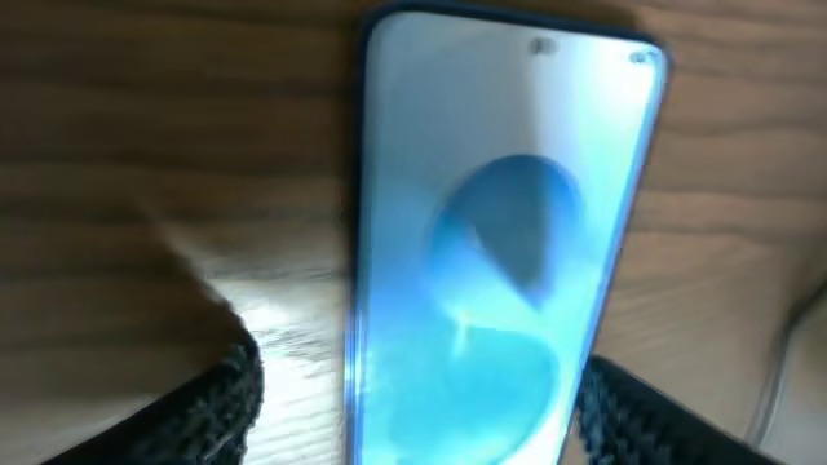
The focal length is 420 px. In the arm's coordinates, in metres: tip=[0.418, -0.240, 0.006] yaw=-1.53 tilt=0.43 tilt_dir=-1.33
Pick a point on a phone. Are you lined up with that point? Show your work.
Phone: at (509, 97)
Spot straight below the gripper: (402, 365)
Offset right in the picture ≈ 0.023 m
Offset up in the picture ≈ 0.061 m
Picture right, in the arm's axes = (cos(yaw), sin(yaw)) = (cos(-1.53), sin(-1.53)) = (0.041, -0.999)
Picture up, in the arm's axes = (-sin(yaw), cos(yaw)) = (0.999, 0.041)
Move = offset right × picture right + offset up × picture up = 0.023 × (0.041, -0.999) + 0.061 × (0.999, 0.041) = (0.062, -0.020) m
Goal = tip + move = (0.418, -0.240) + (0.062, -0.020) = (0.480, -0.260) m
Length of the move = √(0.062² + (-0.020)²) = 0.065 m
Lined up (within 0.02 m)? 0.065 ≥ 0.02, so no
